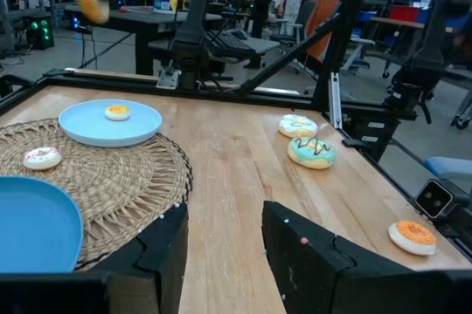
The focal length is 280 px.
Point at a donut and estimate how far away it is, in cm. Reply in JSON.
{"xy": [309, 152], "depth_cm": 48.8}
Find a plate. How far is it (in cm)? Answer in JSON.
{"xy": [95, 131], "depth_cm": 51.2}
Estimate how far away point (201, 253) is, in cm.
31.1
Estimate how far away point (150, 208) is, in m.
0.36
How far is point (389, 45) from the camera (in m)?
4.07
